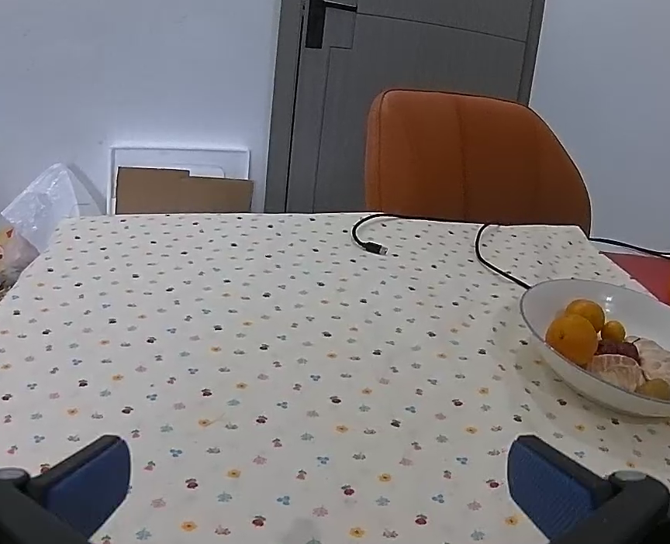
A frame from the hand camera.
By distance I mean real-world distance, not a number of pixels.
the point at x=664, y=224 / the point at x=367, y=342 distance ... 44.9 in
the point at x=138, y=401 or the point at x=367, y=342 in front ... the point at x=138, y=401
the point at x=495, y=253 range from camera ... 27.1 in
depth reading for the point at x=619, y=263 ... 28.8 in
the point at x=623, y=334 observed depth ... 19.3 in
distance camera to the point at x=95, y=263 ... 21.5 in
